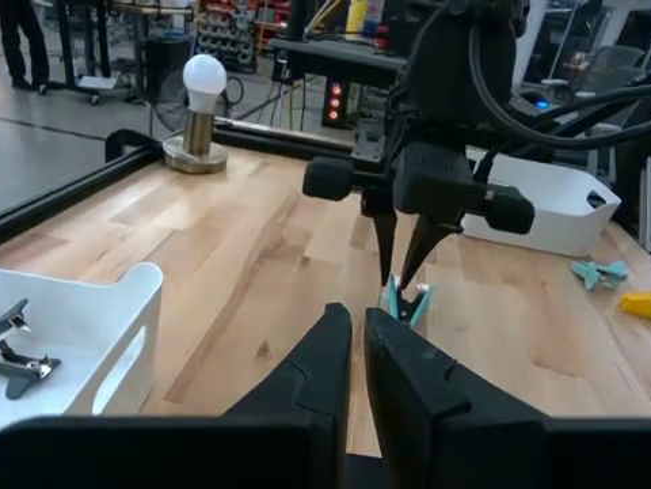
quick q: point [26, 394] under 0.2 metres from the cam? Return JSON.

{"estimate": false}

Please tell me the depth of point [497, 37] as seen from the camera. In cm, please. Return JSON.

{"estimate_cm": 25.6}

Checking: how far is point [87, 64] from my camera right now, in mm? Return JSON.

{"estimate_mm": 3360}

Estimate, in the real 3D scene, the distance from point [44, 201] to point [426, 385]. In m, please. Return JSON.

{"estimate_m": 0.519}

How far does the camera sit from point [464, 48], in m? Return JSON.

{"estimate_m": 0.261}

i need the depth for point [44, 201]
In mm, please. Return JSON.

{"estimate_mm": 469}

